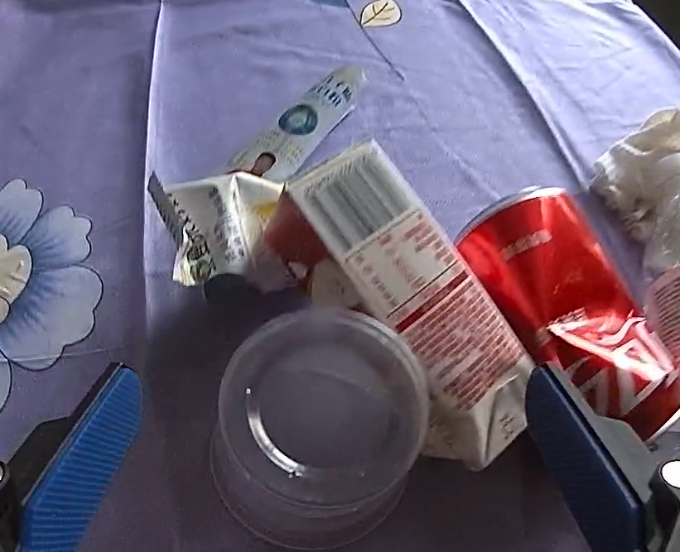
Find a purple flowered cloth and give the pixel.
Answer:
(255,39)

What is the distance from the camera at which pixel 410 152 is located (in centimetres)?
27.7

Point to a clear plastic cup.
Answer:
[321,424]

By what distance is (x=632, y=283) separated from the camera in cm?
24.8

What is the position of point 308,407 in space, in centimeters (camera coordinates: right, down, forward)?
(-0.8, 3.3, 12.6)

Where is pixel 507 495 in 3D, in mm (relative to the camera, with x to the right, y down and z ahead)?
(69, 93, 192)

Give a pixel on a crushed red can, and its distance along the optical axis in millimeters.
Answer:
(578,304), 179 millimeters

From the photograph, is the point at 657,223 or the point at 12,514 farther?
the point at 657,223

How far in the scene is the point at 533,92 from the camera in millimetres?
317

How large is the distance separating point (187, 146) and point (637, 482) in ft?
0.848

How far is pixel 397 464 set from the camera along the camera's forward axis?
0.403ft

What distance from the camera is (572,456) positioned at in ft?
0.291

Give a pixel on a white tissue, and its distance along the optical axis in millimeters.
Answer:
(655,148), 261 millimeters

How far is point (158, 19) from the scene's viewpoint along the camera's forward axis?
0.320m

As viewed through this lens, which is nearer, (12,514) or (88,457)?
(12,514)

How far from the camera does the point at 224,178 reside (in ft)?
0.635

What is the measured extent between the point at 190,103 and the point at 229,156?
0.166ft

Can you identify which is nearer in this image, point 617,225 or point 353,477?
point 353,477

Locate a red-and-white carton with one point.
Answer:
[404,295]

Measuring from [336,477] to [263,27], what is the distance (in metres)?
0.310

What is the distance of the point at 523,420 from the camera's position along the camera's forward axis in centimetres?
16.0

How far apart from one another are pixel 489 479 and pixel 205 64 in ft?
0.938

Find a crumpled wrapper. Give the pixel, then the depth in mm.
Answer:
[214,221], 185 mm
